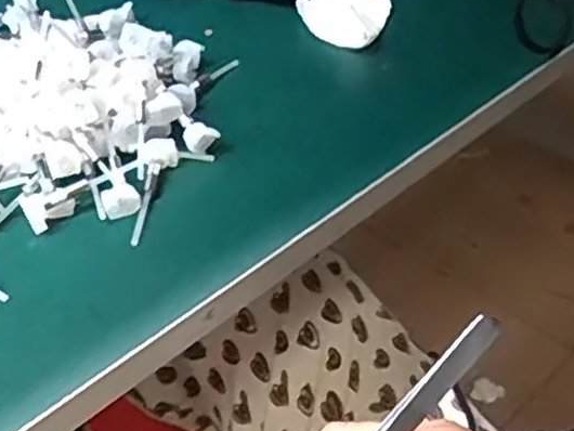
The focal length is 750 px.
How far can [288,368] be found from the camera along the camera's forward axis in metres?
0.506

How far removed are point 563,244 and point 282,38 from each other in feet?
3.105

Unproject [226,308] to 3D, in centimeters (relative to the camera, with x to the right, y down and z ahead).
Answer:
(-2.8, 4.3, 34.8)

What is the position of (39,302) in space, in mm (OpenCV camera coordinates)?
(-115, 40, 343)

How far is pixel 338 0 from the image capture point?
53.4 cm

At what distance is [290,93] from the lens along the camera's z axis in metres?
0.479

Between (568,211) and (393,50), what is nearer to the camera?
(393,50)

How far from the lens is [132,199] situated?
0.381 metres

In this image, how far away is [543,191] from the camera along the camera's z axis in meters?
1.321

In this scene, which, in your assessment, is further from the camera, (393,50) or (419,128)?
(393,50)

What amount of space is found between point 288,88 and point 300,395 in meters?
0.204

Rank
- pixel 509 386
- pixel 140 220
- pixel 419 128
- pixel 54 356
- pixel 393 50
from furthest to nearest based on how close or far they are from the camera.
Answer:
pixel 509 386
pixel 393 50
pixel 419 128
pixel 140 220
pixel 54 356

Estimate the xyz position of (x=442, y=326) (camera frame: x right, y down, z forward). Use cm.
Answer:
(25.9, 18.5, 124.5)

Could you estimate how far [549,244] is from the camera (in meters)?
1.316

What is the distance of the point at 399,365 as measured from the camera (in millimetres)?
507

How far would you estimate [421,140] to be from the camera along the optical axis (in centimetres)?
43.7

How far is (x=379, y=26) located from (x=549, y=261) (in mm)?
872

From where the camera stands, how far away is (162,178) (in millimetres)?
408

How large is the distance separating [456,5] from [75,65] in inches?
10.97

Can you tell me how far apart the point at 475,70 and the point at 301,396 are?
0.238m

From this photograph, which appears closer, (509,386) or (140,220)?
(140,220)

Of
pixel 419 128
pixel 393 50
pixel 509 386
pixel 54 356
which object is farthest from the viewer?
pixel 509 386

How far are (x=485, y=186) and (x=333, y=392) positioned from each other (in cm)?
92.2
